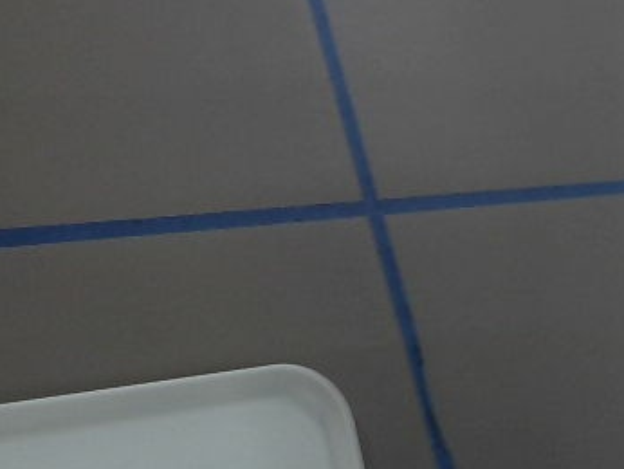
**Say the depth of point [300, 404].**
Approx. 41.6 cm.

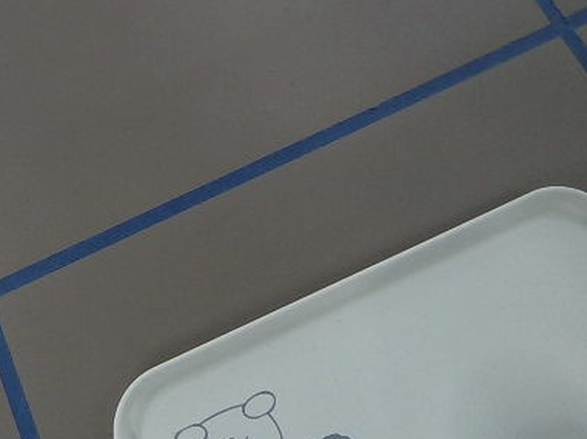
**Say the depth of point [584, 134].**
Approx. 45.3 cm.

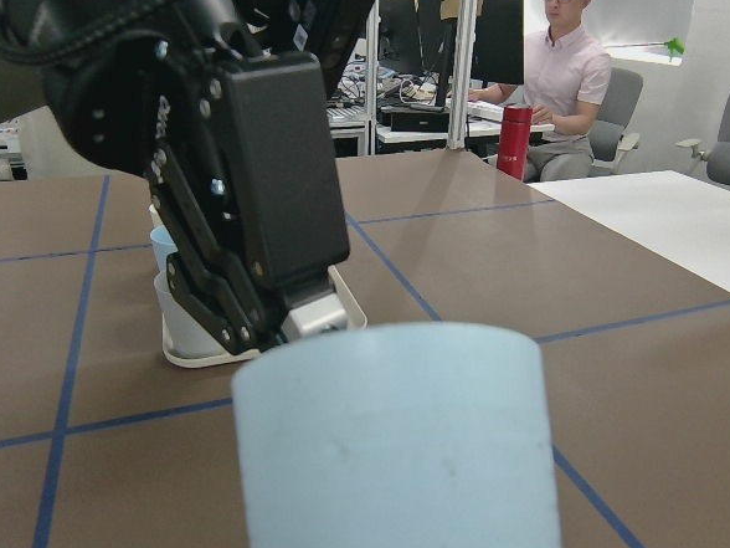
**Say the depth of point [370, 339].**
Approx. 14.3 cm.

